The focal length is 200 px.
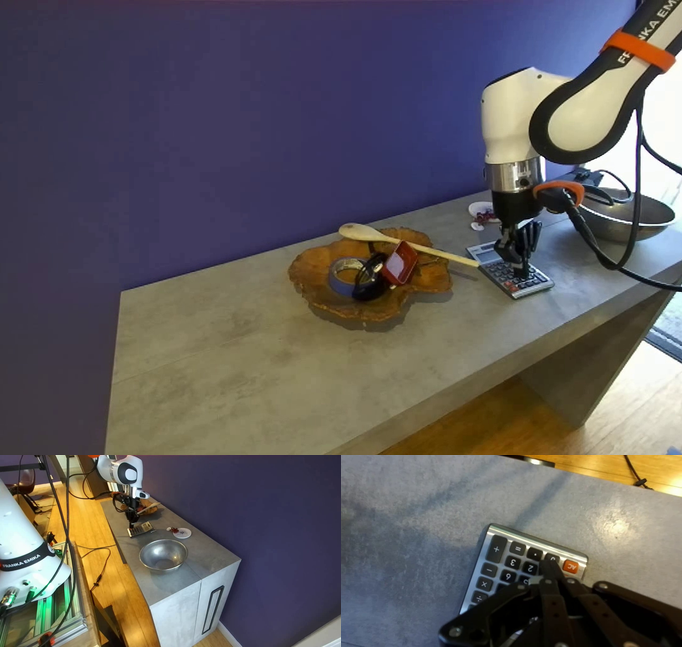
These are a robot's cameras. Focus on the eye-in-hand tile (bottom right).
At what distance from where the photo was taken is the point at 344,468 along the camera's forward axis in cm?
19.7

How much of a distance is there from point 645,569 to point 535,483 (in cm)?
14.2

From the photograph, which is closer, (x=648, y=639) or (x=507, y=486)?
(x=648, y=639)

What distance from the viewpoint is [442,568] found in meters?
0.20

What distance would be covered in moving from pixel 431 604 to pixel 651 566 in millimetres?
228

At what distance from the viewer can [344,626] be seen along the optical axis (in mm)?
204

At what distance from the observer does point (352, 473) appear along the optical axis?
7.78 inches

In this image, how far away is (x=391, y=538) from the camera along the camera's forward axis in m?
0.20

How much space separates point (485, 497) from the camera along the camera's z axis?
0.20m

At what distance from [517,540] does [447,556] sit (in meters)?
0.07

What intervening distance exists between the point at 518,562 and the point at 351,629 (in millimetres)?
189

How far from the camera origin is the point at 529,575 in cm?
18.8

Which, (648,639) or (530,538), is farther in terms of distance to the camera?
(530,538)

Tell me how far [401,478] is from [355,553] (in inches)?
3.57

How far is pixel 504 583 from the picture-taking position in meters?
0.19

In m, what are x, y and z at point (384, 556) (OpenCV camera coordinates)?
(-0.131, 0.005, 0.201)

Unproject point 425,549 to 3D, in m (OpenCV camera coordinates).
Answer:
(-0.090, -0.003, 0.200)

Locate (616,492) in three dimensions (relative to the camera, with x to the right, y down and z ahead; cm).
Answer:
(10.3, -6.0, 19.5)

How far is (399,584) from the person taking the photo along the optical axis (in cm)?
20.2

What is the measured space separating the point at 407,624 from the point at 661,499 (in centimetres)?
28.7
